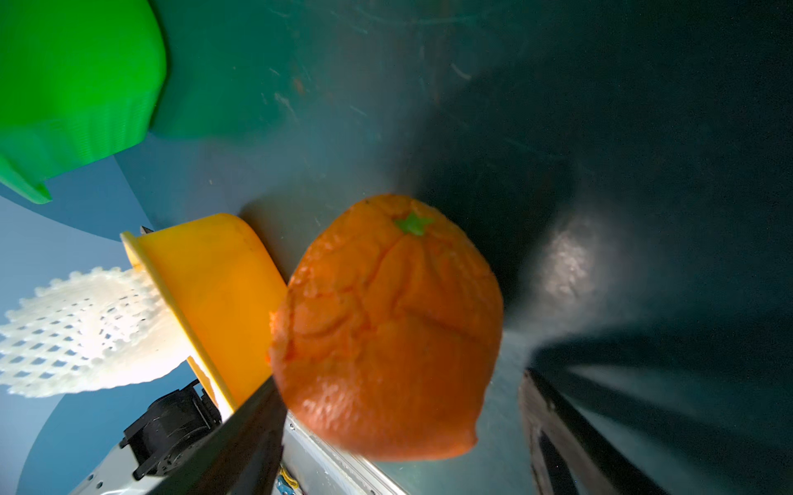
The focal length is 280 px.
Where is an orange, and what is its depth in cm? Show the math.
Position in the image: (389, 315)
Endpoints: (282, 302), (497, 353)
Apparent size = √((497 - 282)² + (353 - 302)²) = 221 px
Real size ≈ 5.9 cm
Depth = focal length · real size / apparent size = 280 · 5.9 / 221 = 7.5 cm
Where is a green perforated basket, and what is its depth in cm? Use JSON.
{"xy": [81, 50], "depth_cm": 14.6}
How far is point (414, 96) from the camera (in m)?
0.087
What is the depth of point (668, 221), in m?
0.061
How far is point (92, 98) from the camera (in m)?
0.168
